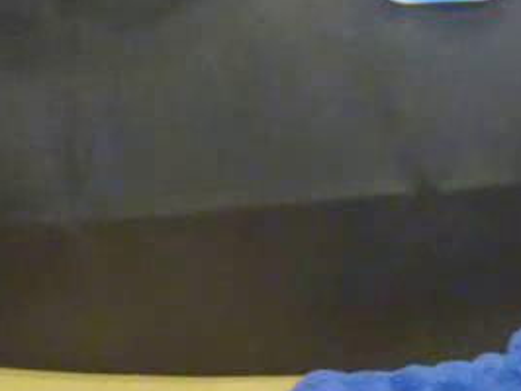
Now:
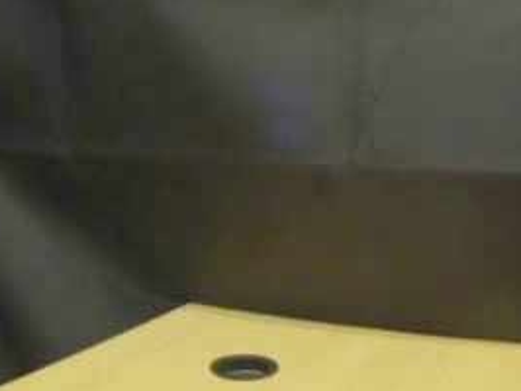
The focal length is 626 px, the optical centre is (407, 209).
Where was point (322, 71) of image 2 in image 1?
[41, 127]
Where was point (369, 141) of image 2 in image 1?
[90, 191]
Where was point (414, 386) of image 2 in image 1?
out of view
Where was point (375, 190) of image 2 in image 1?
[103, 239]
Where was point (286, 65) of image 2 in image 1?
[11, 125]
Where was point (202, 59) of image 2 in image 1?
out of view
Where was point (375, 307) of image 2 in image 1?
[129, 354]
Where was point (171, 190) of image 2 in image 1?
out of view
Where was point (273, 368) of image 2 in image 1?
out of view
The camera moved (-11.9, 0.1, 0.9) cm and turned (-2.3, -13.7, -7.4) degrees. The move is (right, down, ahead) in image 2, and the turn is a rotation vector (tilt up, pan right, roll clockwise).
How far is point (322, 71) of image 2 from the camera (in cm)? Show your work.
Match in image 1: (41, 127)
Lens distortion: too large to triangulate
Estimated depth ≈ 57.0 cm
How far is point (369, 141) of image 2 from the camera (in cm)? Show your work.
Match in image 1: (90, 191)
Lens distortion: too large to triangulate
Estimated depth ≈ 57.3 cm
